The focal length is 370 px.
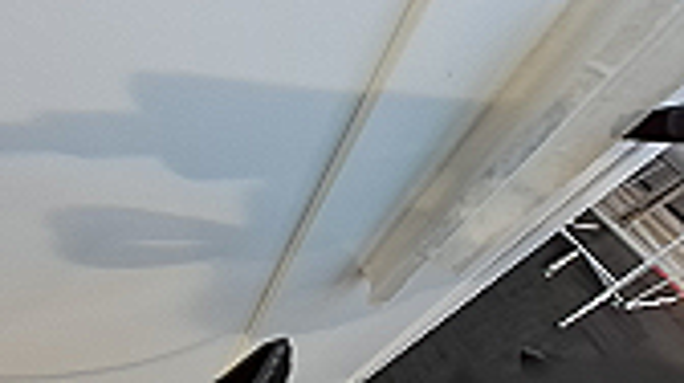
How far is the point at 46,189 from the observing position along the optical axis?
0.11 metres

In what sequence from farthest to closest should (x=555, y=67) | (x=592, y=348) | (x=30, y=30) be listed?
(x=592, y=348) → (x=555, y=67) → (x=30, y=30)

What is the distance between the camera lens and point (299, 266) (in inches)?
8.91

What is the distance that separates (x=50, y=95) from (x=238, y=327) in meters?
0.21

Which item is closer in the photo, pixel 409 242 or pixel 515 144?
pixel 515 144

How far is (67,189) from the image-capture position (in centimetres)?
11.1

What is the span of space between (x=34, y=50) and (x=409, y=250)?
0.18 metres

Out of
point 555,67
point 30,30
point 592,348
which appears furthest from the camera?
point 592,348

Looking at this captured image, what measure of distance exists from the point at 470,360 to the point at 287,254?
4.320ft

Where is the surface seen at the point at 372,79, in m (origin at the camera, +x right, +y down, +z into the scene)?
(0.013, -0.045, 0.133)

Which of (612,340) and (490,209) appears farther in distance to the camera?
(612,340)

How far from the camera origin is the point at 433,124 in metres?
0.16

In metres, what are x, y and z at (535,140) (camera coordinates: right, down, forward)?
(0.081, -0.025, 0.148)

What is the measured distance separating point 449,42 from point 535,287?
1847 millimetres

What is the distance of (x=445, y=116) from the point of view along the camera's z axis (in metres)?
0.16

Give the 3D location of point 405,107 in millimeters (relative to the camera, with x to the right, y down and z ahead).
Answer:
(27, -38, 147)

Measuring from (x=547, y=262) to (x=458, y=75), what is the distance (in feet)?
6.64

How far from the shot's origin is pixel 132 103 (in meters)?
0.10

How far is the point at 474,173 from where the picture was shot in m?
0.17

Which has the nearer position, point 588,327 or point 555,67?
point 555,67

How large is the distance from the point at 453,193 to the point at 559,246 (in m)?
2.17

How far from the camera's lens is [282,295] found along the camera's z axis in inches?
9.92

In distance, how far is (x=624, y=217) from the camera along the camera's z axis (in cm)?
174.3
